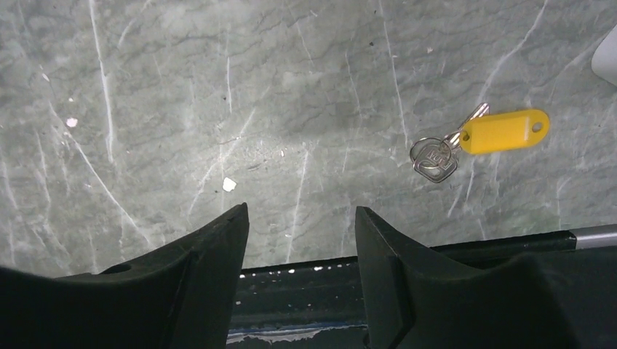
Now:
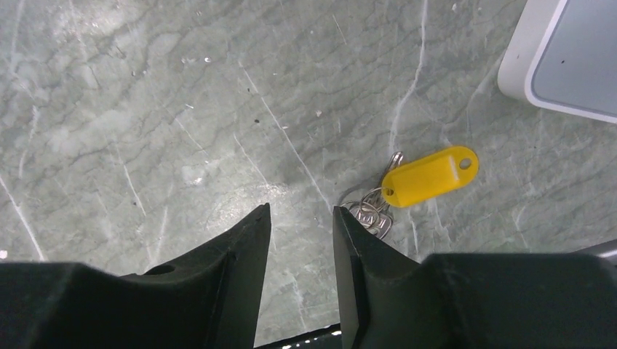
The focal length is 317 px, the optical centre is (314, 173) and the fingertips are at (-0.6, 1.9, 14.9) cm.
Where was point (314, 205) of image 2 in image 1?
[394, 136]
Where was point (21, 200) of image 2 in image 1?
[111, 70]
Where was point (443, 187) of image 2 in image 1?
[511, 144]
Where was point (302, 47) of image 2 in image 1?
out of view
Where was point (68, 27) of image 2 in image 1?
out of view
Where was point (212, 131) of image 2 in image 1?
[326, 43]
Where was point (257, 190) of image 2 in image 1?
[347, 110]
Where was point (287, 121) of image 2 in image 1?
[398, 50]
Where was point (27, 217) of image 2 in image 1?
[110, 89]
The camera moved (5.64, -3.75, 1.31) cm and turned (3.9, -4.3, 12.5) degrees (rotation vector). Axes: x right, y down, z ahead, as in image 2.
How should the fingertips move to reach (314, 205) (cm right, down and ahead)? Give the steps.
In image 1: (394, 136)
Lens distortion: small
Corrected for the turn = (394, 136) rotated by (-3.9, 4.3, -12.5) degrees = (411, 138)
Disparity in x = 411 − 314 = 97 px
Pixels from centre = 411 − 314 = 97 px
Depth = (focal length × move right − pixels from centre × move ahead) / disparity = (317 × 5.64 − 97 × 1.31) / 97 = (1787.88 − 127.07) / 97 = 1660.81 / 97 = 17.1 cm
Right of the camera = (x − centre x) × depth / focal length = (314 − 314) × 17.1 / 317 = 0.0 cm
Down from the camera = (y − centre y) × depth / focal length = (205 − 173) × 17.1 / 317 = 1.7 cm
From the fingertips = (right, down, depth) − fingertips = (0.0, 1.7, 17.1) − (-0.6, 1.9, 14.9) = (0.6, -0.2, 2.2) cm
Between the fingers? maybe
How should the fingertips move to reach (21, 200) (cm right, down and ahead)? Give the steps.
In image 1: (111, 70)
Lens distortion: small
Corrected for the turn = (111, 70) rotated by (-3.9, 4.3, -12.5) degrees = (132, 138)
Disparity in x = 132 − 21 = 111 px
Pixels from centre = 132 − 314 = -182 px
Depth = (focal length × move right − pixels from centre × move ahead) / disparity = (317 × 5.64 − (-182) × 1.31) / 111 = (1787.88 − (-238.42)) / 111 = 2026.3 / 111 = 18.3 cm
Right of the camera ≈ -17.2 cm
Down from the camera ≈ 1.6 cm
From the fingertips = (right, down, depth) − fingertips = (-17.2, 1.6, 18.3) − (-0.6, 1.9, 14.9) = (-16.6, -0.3, 3.4) cm
Between the fingers? no
